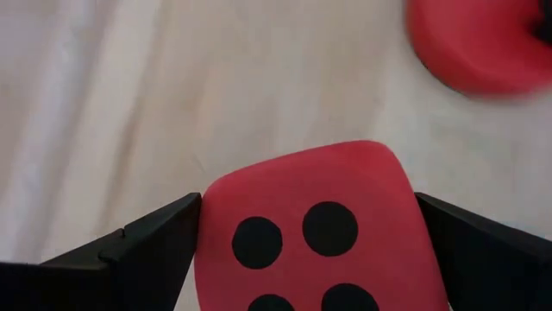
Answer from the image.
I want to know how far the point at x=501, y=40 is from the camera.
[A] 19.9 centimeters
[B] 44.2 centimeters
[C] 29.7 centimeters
[A]

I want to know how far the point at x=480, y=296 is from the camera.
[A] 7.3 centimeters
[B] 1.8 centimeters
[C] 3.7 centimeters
[A]

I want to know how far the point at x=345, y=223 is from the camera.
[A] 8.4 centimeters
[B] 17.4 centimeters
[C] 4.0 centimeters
[A]

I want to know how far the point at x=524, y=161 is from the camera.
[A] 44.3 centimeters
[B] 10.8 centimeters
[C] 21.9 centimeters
[C]

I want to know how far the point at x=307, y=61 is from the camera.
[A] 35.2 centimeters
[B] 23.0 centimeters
[B]

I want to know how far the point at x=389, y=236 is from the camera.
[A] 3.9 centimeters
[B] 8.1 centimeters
[B]

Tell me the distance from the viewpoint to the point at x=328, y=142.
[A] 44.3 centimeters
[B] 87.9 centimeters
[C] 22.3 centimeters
[C]

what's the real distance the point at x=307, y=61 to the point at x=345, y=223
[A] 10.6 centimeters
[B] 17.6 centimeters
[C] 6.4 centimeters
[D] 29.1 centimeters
[B]

